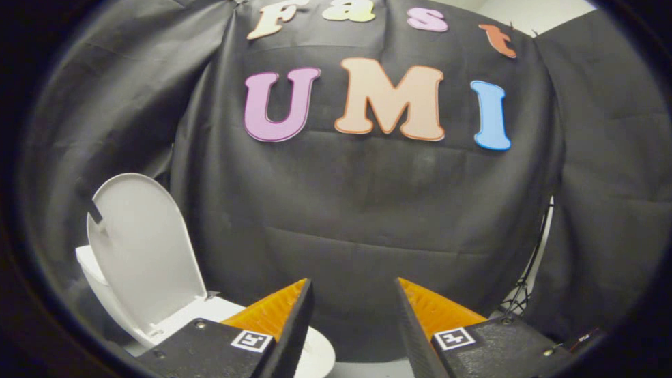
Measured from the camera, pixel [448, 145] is 581mm away.
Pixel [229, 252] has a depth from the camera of 665mm.
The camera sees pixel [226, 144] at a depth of 691mm.
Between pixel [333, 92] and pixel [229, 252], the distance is 697mm.
